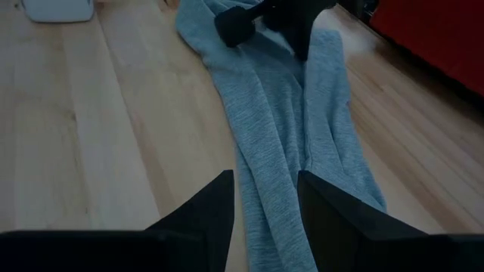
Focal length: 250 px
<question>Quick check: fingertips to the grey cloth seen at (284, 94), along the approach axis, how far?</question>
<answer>8.2 inches</answer>
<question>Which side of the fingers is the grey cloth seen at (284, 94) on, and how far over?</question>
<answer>Right: 1.6 inches</answer>
